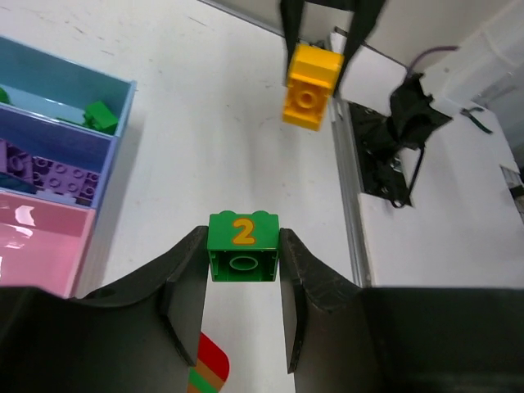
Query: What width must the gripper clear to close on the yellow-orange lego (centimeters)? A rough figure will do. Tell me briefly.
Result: It measures about 3 centimeters.
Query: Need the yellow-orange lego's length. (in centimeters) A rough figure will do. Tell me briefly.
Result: Best guess, 6 centimeters.
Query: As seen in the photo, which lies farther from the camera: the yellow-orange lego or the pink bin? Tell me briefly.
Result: The pink bin is further away.
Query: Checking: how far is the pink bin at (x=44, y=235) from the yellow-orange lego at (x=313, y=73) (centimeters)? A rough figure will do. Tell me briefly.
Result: About 28 centimeters.
